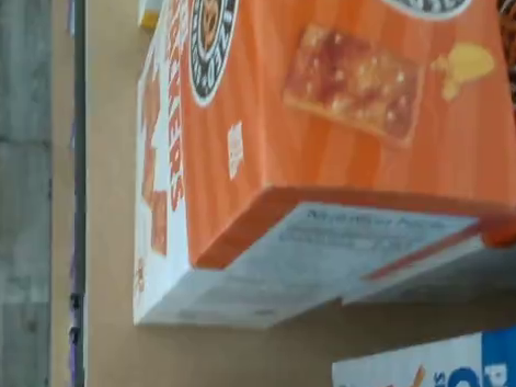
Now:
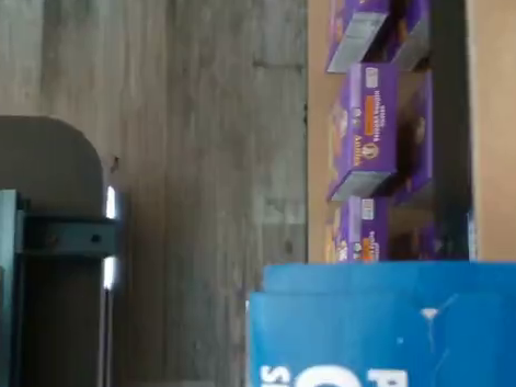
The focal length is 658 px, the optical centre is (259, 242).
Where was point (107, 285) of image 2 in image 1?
out of view
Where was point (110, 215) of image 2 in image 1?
out of view
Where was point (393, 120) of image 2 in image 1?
hidden
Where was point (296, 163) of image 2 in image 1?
[42, 241]
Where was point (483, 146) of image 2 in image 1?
[90, 204]
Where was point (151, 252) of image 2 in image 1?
out of view
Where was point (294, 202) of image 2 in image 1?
[39, 279]
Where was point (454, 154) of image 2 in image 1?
[77, 213]
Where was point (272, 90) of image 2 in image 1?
[16, 167]
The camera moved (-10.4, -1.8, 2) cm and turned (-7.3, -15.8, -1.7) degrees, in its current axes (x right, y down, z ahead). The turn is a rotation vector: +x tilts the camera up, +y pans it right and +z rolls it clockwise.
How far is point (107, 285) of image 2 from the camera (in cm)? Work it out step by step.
In image 1: out of view, so can't triangulate
Depth ≈ 72.5 cm
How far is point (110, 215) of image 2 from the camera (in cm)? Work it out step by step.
In image 1: out of view, so can't triangulate
Depth ≈ 71.2 cm
